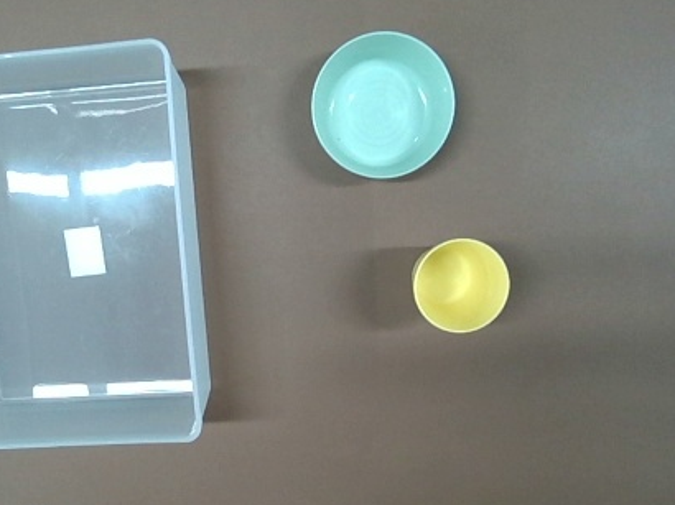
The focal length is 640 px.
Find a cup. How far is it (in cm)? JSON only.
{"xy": [461, 278], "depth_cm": 59.4}
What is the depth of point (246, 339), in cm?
61.8
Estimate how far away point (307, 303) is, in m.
0.61
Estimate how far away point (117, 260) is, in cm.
61.3
